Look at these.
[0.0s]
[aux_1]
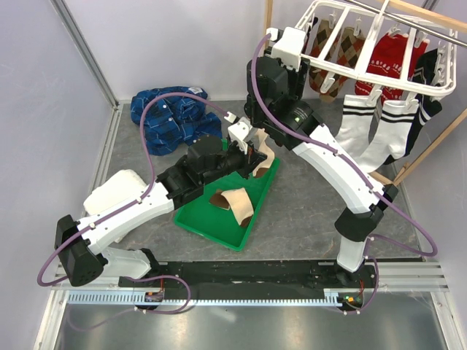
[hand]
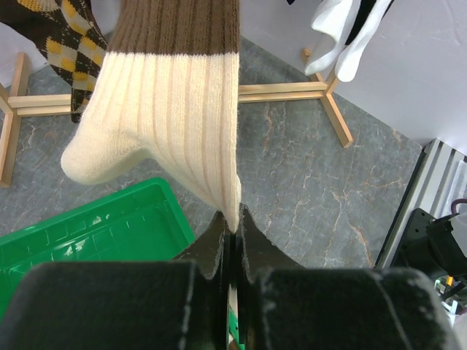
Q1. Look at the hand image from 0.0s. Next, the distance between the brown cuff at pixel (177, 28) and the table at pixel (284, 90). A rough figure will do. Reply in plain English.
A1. The estimated distance from the table at pixel (284, 90) to the brown cuff at pixel (177, 28) is 0.52 meters.

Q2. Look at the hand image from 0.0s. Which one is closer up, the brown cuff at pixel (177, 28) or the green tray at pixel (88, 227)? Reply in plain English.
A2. When the brown cuff at pixel (177, 28) and the green tray at pixel (88, 227) are compared by distance to the camera, the closer is the brown cuff.

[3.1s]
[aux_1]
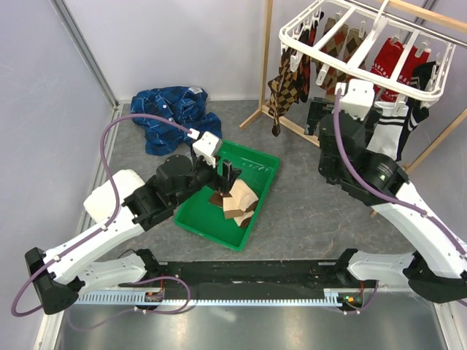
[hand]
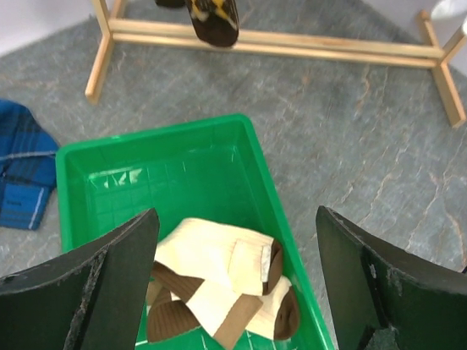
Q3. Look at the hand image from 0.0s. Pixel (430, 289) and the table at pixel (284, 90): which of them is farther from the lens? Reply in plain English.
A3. Comparing the table at pixel (284, 90) and pixel (430, 289), the more distant object is the table at pixel (284, 90).

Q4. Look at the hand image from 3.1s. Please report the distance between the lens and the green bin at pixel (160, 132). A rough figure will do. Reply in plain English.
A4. The z-distance from the camera to the green bin at pixel (160, 132) is 0.43 meters.

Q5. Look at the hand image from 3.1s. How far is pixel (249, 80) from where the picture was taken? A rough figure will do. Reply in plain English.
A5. Pixel (249, 80) is at a depth of 0.56 meters.

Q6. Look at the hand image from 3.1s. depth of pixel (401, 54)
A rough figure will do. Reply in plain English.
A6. In camera coordinates, pixel (401, 54) has a depth of 0.59 meters.

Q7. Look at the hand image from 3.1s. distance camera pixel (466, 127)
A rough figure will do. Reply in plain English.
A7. From the lens, pixel (466, 127) is about 0.56 meters away.

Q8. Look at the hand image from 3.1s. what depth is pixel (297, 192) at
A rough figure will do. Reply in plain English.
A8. Pixel (297, 192) lies at roughly 0.47 meters from the camera.

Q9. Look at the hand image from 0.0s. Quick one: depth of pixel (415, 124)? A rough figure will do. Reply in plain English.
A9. The depth at pixel (415, 124) is 0.64 meters.

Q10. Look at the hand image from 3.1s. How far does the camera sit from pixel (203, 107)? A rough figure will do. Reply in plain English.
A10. The distance between the lens and pixel (203, 107) is 0.53 meters.

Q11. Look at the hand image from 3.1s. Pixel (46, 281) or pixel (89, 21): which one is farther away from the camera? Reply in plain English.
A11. In terms of distance to the camera, between pixel (46, 281) and pixel (89, 21) the larger belongs to pixel (89, 21).

